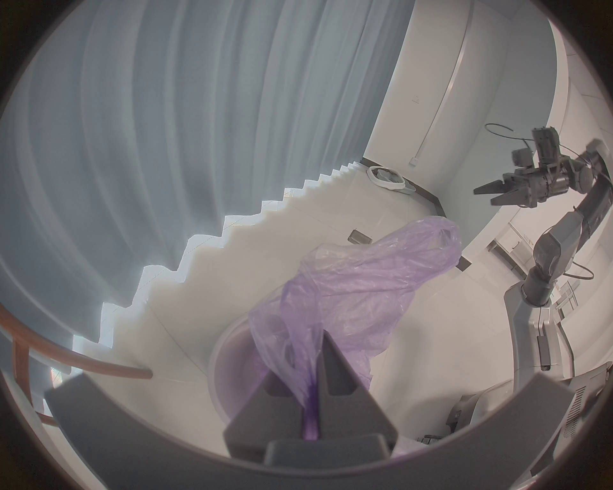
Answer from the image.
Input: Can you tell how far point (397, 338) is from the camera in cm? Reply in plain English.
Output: Roughly 50.9 centimetres.
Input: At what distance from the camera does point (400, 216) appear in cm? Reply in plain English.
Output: Approximately 115.7 centimetres.
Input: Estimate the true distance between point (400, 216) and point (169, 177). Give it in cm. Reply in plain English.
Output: approx 136.9 centimetres
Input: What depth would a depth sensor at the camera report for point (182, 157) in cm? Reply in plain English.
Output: Its depth is about 37.5 centimetres.
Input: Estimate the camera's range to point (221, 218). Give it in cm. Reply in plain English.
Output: Around 58.3 centimetres.
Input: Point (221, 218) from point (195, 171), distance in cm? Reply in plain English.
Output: About 20.4 centimetres.
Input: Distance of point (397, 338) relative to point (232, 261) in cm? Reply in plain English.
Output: It's about 67.5 centimetres.
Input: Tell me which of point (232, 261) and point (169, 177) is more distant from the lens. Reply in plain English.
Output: Point (232, 261) is farther.
